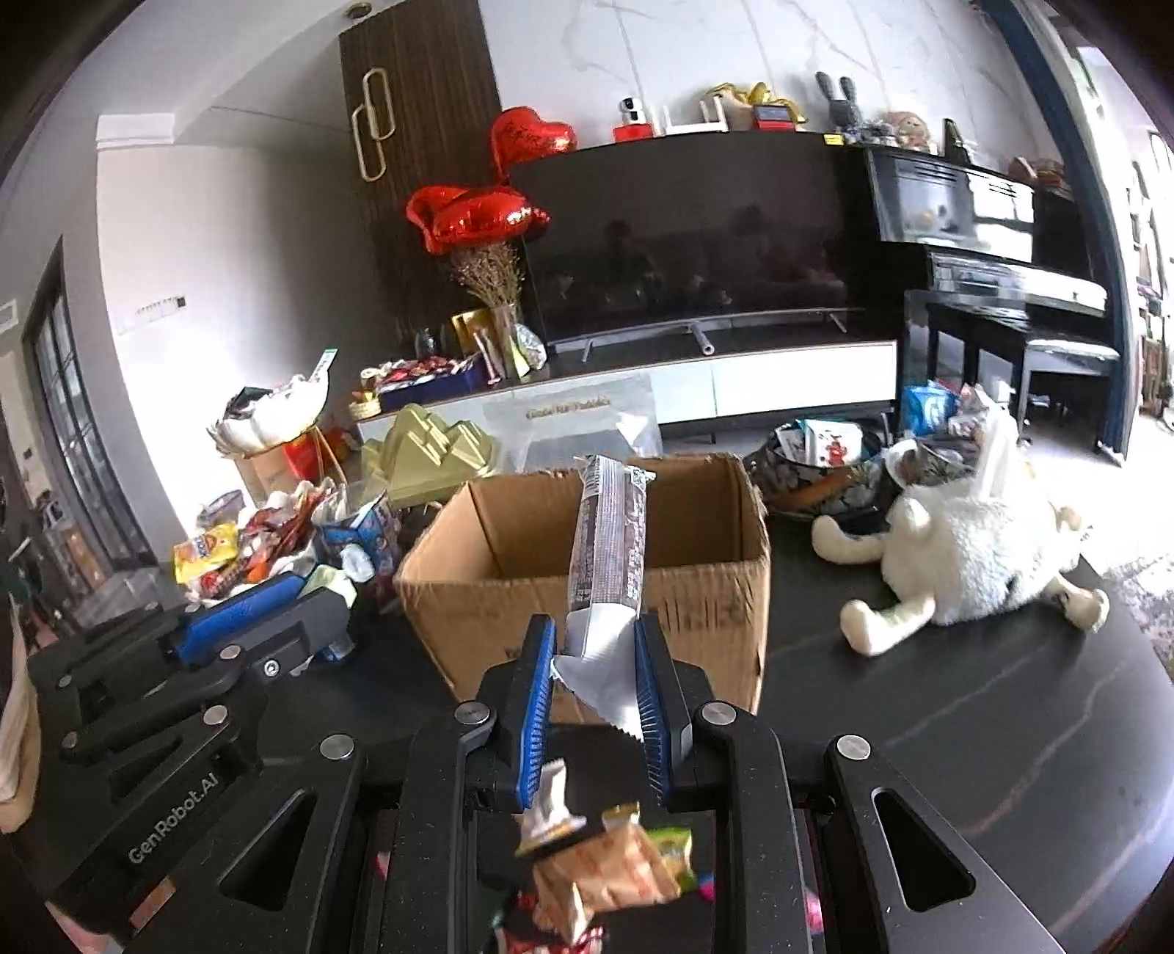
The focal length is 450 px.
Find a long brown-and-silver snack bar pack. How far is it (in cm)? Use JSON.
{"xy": [608, 543], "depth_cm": 13.6}
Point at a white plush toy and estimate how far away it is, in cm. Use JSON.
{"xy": [968, 543], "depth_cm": 27.3}
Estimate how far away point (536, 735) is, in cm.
7.8
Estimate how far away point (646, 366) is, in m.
1.34
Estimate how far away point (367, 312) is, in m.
3.05
